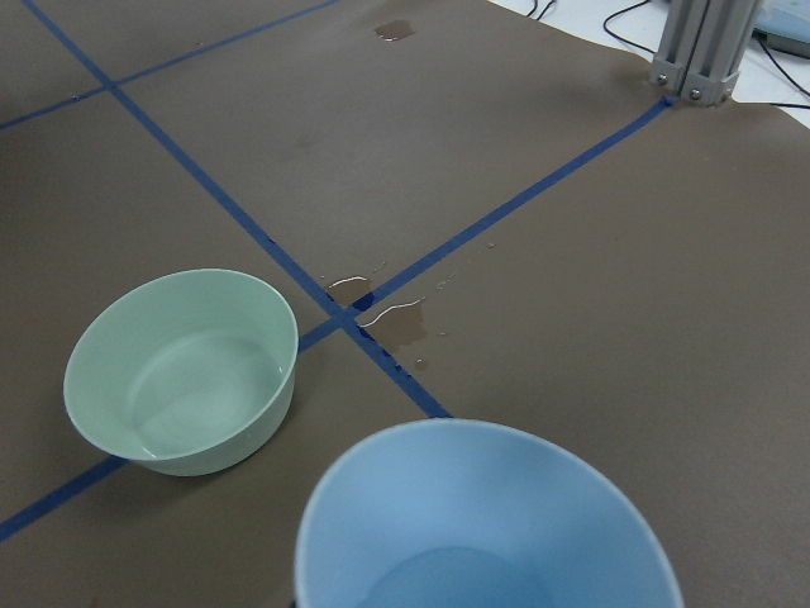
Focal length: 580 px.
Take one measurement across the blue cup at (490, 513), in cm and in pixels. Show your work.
Real span ≈ 9.2 cm
Edge pixels: (304, 513), (638, 513)
Span in pixels = 638 - 304 = 334 px
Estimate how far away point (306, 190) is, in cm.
46.3
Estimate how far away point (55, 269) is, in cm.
41.9
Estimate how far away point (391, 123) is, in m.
0.519
